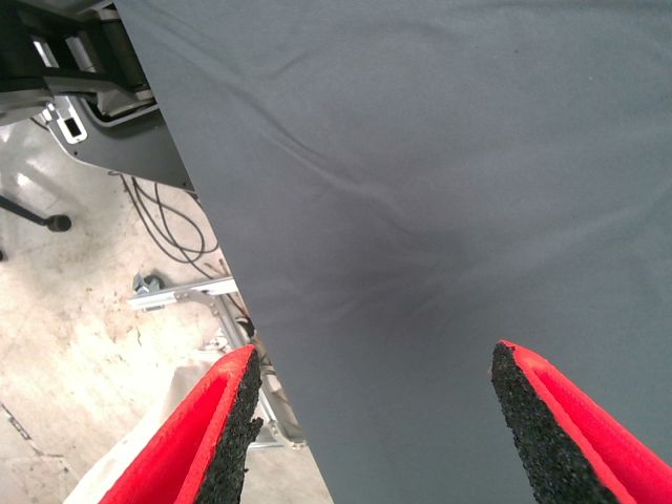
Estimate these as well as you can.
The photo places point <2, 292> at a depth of 173.9 centimeters.
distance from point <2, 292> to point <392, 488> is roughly 205.0 centimeters
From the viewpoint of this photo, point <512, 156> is 22.5 centimeters away.
